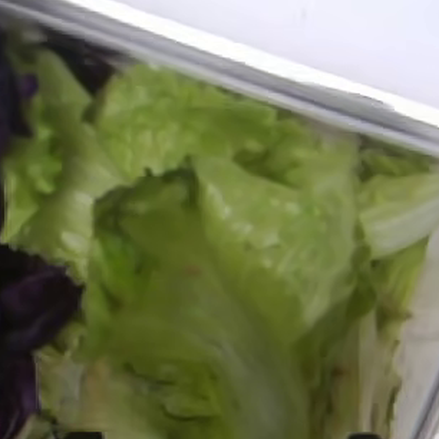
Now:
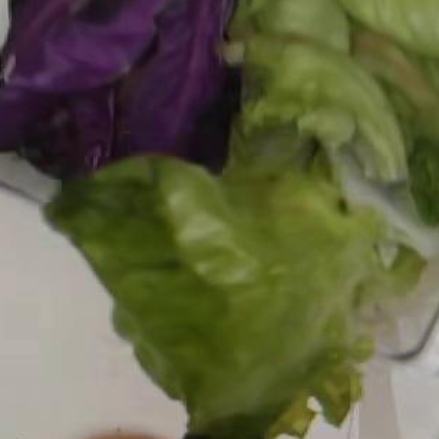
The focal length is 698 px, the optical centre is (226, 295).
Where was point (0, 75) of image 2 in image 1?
out of view
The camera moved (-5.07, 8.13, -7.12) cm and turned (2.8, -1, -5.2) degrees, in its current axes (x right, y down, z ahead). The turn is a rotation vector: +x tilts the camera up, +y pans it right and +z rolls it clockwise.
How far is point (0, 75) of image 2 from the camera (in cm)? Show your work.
Same point in image 1: out of view, so can't triangulate
Depth ≈ 26.0 cm
